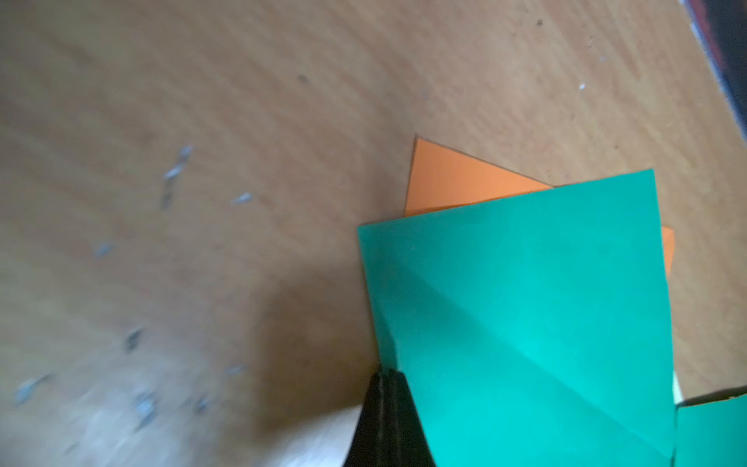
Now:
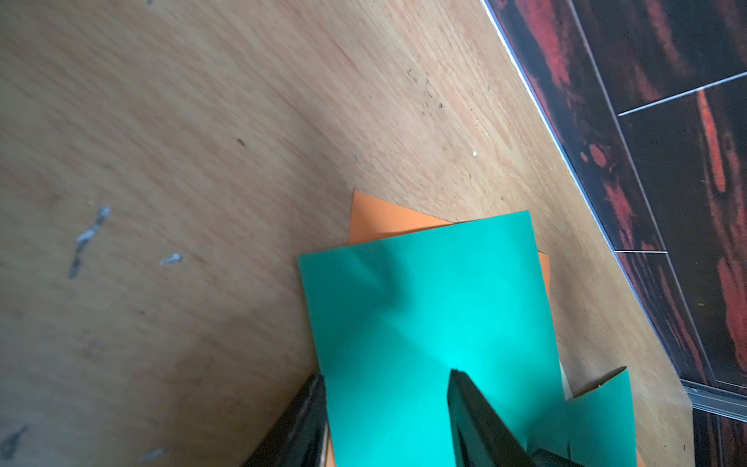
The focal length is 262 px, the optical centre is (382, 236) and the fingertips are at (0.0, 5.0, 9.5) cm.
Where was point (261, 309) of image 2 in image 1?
[322, 255]
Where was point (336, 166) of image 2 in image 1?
[402, 105]
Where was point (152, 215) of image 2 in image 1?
[224, 155]
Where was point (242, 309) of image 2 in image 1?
[305, 252]
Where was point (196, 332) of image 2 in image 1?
[264, 270]
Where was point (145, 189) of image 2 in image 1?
[218, 129]
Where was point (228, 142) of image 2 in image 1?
[290, 79]
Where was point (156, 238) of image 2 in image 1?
[229, 178]
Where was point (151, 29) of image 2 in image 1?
out of view
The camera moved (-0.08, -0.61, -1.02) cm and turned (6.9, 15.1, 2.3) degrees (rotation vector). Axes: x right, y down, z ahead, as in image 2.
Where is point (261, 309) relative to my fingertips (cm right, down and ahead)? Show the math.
Same point in image 1: (322, 255)
Lens distortion: small
Without the rotation = (322, 255) rotated by (-6.9, -15.1, -2.3) degrees = (242, 295)
Parallax in x = 242 - 261 = -19 px
Pixels from centre = 242 - 382 = -140 px
Depth = (focal length · move right - pixels from centre · move ahead) / parallax = (262 · (-0.08) - (-140) · (-1.02)) / (-19) = (-20.96 - 142.8) / (-19) = -163.76 / (-19) = 8.6 cm
Right of the camera = (x - centre x) · depth / focal length = (261 - 382) · 8.6 / 262 = -4.0 cm
Down from the camera = (y - centre y) · depth / focal length = (309 - 236) · 8.6 / 262 = 2.4 cm
From the fingertips = (right, down, depth) - fingertips = (-4.0, 2.4, 8.6) - (0.0, 5.0, 9.5) = (-4.0, -2.6, -0.9) cm
Between the fingers? no
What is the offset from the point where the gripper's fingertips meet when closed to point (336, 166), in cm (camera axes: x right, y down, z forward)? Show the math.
Same point in image 1: (402, 105)
Lens distortion: small, but non-square pixels can throw off triangulation
Estimated depth ≈ 11.4 cm
Right of the camera ≈ -2.0 cm
Down from the camera ≈ -2.8 cm
From the fingertips = (right, down, depth) - fingertips = (-2.0, -2.8, 11.4) - (0.0, 5.0, 9.5) = (-2.0, -7.8, 1.9) cm
Between the fingers? no
